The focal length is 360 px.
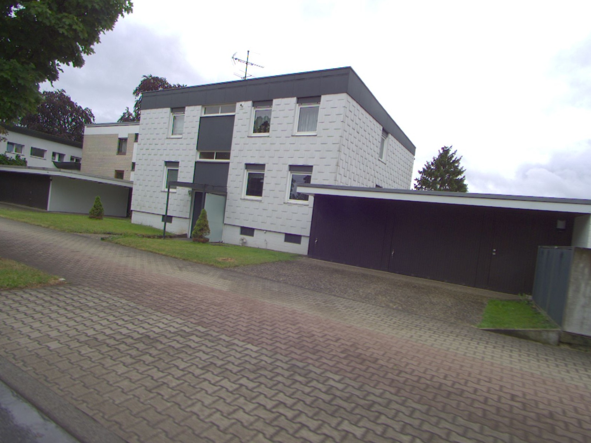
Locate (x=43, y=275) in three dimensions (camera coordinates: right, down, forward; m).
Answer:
(-4.43, 0.91, 6.36)

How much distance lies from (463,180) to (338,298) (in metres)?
32.0

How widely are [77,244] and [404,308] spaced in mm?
9043

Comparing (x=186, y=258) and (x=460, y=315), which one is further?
(x=186, y=258)

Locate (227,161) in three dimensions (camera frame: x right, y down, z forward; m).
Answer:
(-3.25, -2.76, 17.35)

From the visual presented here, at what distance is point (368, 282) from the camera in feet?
30.9

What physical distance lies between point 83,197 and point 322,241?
20429 millimetres

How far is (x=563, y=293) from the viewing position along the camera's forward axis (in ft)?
19.0

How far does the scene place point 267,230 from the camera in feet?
51.8

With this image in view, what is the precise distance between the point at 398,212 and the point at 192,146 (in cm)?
1145

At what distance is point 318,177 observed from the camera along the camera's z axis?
47.8 feet

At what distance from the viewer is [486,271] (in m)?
10.0

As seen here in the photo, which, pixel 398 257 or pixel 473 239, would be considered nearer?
pixel 473 239

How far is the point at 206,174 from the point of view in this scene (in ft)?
58.4

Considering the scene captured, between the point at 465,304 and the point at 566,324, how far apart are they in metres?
2.51

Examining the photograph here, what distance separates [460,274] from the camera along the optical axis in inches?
407

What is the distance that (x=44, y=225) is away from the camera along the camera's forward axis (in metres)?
14.3

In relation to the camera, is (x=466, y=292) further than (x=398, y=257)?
No

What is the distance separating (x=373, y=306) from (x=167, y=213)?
1272 centimetres

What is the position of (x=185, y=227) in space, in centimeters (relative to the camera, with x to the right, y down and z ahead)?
(-561, 28, 1850)

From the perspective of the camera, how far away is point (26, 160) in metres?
43.6

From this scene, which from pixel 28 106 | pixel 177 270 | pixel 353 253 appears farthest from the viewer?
pixel 353 253

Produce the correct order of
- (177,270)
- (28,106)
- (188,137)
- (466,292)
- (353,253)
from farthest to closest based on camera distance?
(188,137) → (353,253) → (466,292) → (177,270) → (28,106)
